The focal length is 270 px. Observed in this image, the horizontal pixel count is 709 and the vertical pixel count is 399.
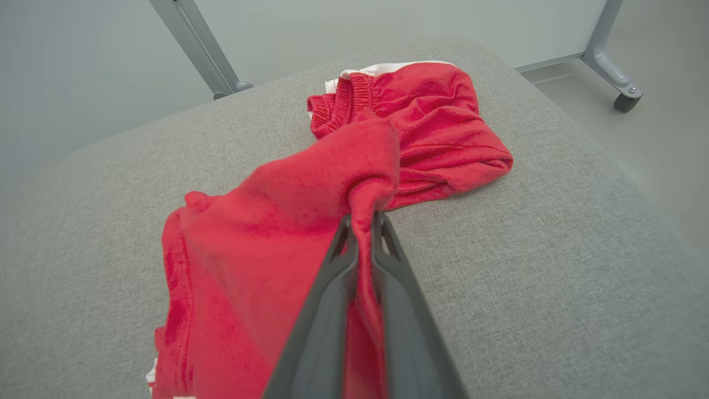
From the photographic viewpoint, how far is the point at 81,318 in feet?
0.722

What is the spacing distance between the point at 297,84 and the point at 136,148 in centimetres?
22.5

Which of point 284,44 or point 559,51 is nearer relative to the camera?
point 284,44

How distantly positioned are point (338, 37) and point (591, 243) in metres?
0.587

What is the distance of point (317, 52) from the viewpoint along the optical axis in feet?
1.991

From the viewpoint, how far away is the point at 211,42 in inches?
21.75

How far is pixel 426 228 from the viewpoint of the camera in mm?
216

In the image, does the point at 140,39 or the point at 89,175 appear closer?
the point at 89,175

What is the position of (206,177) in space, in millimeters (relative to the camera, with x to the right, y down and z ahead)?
(-152, -22, 282)

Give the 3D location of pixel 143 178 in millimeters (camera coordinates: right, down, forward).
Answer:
(-237, -24, 302)

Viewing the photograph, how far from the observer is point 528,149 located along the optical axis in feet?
0.813

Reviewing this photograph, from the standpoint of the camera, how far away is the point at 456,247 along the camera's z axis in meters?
0.205

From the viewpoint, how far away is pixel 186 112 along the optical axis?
1.260ft

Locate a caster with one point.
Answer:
(627, 102)

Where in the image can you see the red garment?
(288, 221)

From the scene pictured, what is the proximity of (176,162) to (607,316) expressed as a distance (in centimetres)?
40.9

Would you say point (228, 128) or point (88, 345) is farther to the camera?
point (228, 128)

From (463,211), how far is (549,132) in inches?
5.15

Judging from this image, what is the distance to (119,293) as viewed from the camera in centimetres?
22.6
